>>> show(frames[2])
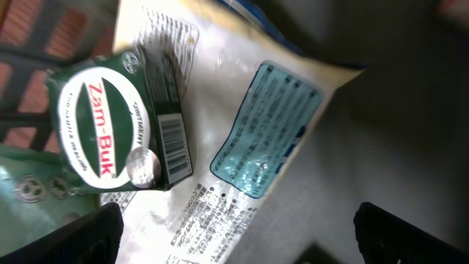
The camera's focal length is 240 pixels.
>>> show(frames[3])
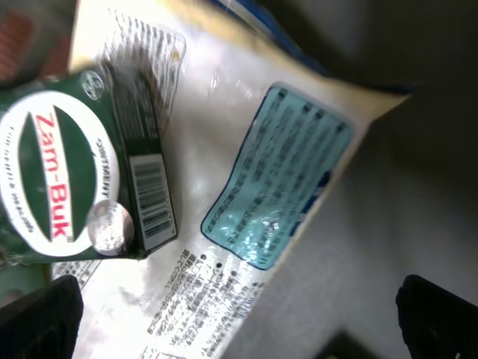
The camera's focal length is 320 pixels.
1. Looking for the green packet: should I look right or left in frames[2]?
left
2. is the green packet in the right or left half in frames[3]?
left
